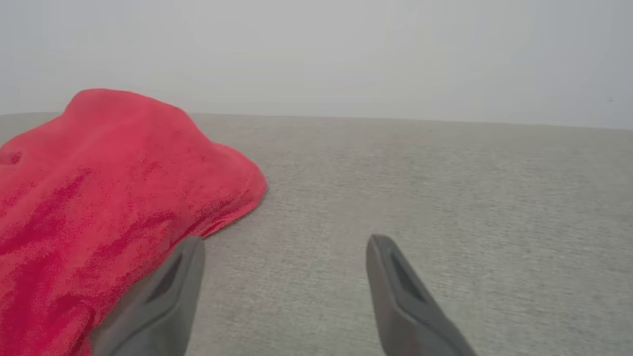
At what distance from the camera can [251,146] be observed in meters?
0.349

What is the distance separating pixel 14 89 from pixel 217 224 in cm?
68.0

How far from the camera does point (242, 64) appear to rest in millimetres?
559

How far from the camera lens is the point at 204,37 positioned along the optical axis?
1.785 ft

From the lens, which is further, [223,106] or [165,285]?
[223,106]

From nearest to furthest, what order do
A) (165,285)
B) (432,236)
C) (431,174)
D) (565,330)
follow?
(165,285) → (565,330) → (432,236) → (431,174)

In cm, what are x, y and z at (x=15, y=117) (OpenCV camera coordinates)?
(-41.0, -8.2, 49.8)

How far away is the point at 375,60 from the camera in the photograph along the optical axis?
1.727ft

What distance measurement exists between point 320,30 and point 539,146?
0.304 meters

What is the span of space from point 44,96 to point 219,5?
0.400 m

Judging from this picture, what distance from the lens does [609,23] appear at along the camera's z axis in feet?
1.499

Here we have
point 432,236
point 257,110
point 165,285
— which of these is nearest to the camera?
point 165,285

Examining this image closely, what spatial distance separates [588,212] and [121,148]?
27.5 cm

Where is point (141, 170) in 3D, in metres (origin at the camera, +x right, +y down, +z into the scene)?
(-0.093, -0.004, 0.204)

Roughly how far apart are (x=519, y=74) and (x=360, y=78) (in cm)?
19.2

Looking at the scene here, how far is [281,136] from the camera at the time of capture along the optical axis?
36.0 cm

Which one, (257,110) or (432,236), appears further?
(257,110)

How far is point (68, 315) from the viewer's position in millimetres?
174

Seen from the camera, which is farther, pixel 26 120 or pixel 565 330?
pixel 26 120

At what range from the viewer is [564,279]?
0.698ft

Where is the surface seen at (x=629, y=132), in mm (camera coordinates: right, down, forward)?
(252, -37, 338)

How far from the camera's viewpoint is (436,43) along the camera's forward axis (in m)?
0.501

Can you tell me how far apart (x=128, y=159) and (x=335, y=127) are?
0.212 m
